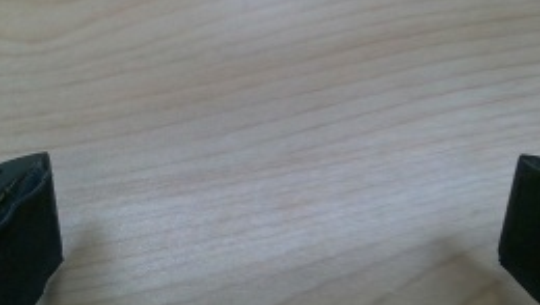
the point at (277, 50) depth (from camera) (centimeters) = 14.4
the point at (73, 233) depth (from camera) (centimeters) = 11.2
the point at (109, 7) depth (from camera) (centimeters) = 14.9
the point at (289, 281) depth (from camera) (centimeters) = 11.2
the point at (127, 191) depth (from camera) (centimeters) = 11.9
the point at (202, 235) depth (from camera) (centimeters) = 11.5
